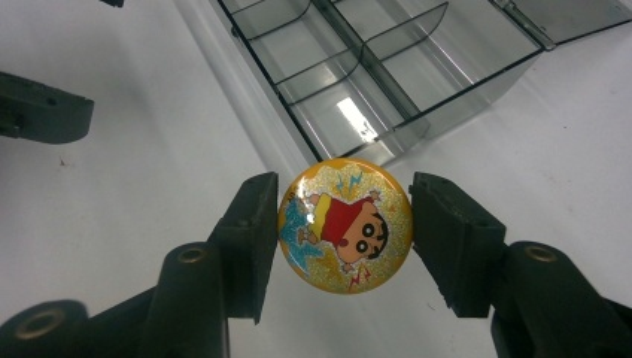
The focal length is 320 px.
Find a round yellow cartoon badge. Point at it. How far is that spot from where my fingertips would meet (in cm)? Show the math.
Where the fingertips would meet: pixel (340, 203), depth: about 11.2 cm
Round yellow cartoon badge: pixel (345, 214), depth: about 8.7 cm
Ahead = object depth - fingertip depth = 8.7 - 11.2 = -2.5 cm
Right of the fingertips: about -0.1 cm
Down from the fingertips: about 0.1 cm
Distance = sqrt(ahead^2 + right^2 + down^2) = sqrt((-2.5)^2 + (-0.1)^2 + 0.1^2) = 2.5 cm
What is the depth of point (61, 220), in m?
0.174
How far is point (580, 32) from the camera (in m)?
0.198
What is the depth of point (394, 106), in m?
0.185
